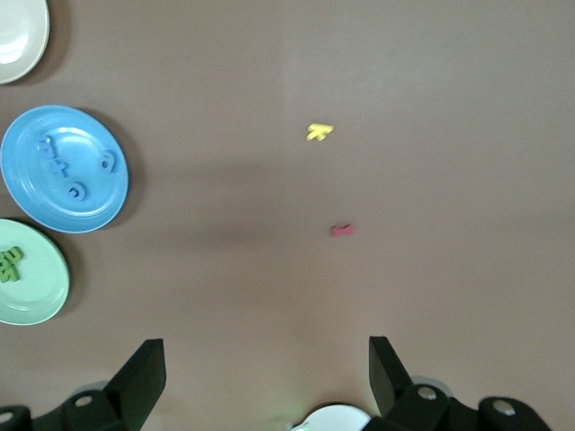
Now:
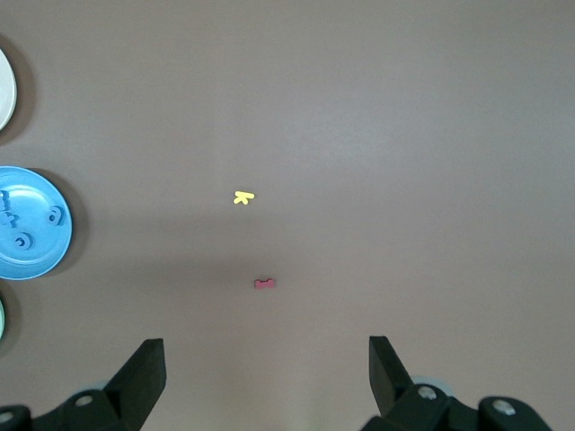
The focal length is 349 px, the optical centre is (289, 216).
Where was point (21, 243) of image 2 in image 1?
[75, 194]
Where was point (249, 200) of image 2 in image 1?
[326, 135]
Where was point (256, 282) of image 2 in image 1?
[333, 229]
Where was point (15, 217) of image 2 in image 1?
[66, 165]
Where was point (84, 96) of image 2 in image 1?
[127, 15]
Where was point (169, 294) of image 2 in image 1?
[237, 244]
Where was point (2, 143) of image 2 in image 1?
[40, 79]
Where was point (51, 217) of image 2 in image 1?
[104, 164]
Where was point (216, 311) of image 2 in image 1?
[288, 261]
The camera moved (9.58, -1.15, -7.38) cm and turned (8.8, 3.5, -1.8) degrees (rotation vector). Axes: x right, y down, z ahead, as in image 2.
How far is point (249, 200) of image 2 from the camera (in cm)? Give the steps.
In image 1: (326, 135)
Lens distortion: small
Without the rotation = (326, 135) rotated by (-8.8, -3.5, 1.8) degrees = (306, 191)
Parallax in x = 306 − 249 = 57 px
Pixels from centre = 306 − 289 = 17 px
Depth = (focal length × move right − pixels from centre × move ahead) ÷ parallax = (349 × 9.58 − 17 × (-7.38)) ÷ 57 = (3343.42 − (-125.46)) ÷ 57 = 3468.88 ÷ 57 = 60.9 cm
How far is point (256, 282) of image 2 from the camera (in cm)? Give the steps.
In image 1: (333, 229)
Lens distortion: small
Without the rotation = (333, 229) rotated by (-8.8, -3.5, 1.8) degrees = (311, 284)
Parallax in x = 311 − 256 = 55 px
Pixels from centre = 311 − 289 = 22 px
Depth = (focal length × move right − pixels from centre × move ahead) ÷ parallax = (349 × 9.58 − 22 × (-7.38)) ÷ 55 = (3343.42 − (-162.36)) ÷ 55 = 3505.78 ÷ 55 = 63.7 cm
